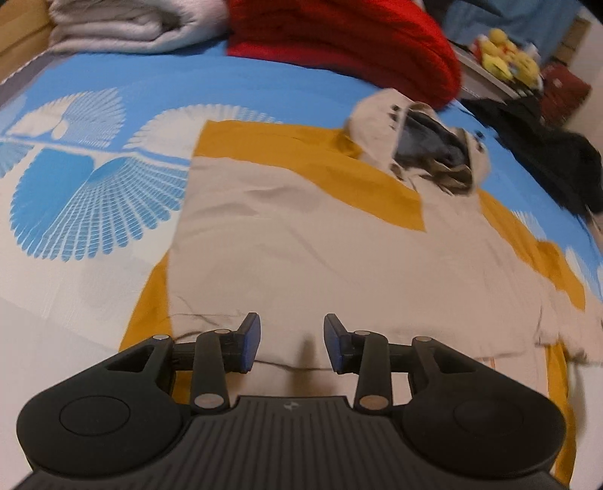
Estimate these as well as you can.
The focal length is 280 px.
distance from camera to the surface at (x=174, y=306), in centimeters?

19.3 centimeters

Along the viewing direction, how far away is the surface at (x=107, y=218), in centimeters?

24.2 centimeters

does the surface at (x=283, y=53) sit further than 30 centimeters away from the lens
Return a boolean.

true

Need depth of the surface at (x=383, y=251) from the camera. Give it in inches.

11.1 inches

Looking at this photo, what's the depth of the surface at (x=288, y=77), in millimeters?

487 millimeters

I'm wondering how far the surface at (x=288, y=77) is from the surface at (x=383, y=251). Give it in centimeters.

42.2 centimeters

